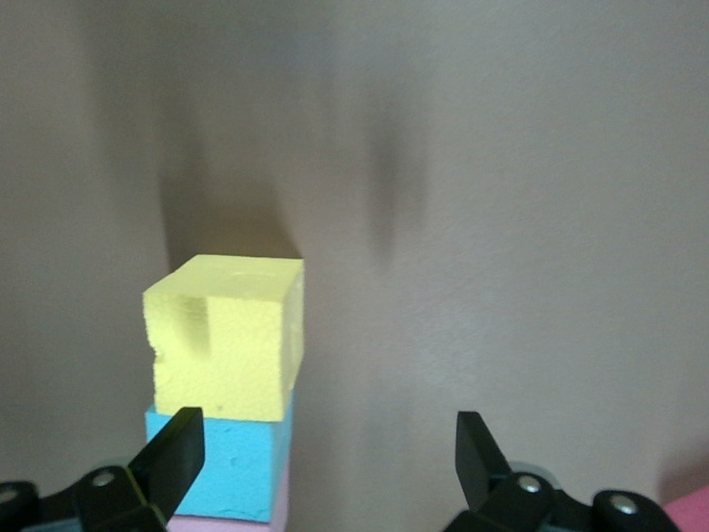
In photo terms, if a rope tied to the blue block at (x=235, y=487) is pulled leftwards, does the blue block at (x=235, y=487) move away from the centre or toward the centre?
Away from the centre
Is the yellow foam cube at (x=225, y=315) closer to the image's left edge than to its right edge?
Yes
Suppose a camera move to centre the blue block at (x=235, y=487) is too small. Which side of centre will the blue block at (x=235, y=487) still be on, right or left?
Left
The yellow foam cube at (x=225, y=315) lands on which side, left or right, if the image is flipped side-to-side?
Right
